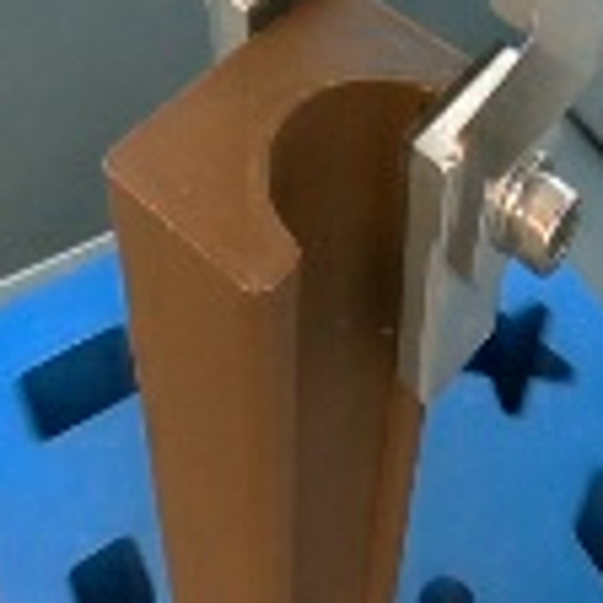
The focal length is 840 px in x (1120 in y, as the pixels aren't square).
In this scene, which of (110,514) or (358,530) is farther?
(110,514)

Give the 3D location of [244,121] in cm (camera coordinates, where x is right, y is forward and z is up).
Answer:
(-0.8, 12.4, 1.9)

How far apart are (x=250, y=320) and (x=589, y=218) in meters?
0.355

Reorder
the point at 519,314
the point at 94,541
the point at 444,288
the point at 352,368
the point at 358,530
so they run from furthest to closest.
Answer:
the point at 519,314 > the point at 94,541 > the point at 358,530 > the point at 352,368 > the point at 444,288

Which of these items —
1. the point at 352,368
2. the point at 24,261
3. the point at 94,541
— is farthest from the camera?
the point at 24,261

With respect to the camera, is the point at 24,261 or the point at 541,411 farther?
the point at 24,261

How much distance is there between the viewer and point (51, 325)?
323mm

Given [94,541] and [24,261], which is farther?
[24,261]

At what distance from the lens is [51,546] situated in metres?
0.268

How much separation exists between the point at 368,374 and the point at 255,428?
0.042 meters

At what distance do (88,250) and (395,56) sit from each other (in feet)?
1.029

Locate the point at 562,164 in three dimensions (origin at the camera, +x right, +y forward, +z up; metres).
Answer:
(0.139, 0.453, 0.054)

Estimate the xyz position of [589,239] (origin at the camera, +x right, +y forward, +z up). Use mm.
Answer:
(143, 420, 22)

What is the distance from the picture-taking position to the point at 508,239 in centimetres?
11.9

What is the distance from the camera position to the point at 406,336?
0.133 m

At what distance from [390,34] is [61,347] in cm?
21.4

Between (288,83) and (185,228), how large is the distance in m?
0.027

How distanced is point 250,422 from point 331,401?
0.128 ft

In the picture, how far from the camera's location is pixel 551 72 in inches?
4.31

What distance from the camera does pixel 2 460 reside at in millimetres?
288

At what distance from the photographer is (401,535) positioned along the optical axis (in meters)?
0.180

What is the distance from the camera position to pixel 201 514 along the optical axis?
0.463 ft

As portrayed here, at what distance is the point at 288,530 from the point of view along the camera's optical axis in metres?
0.136
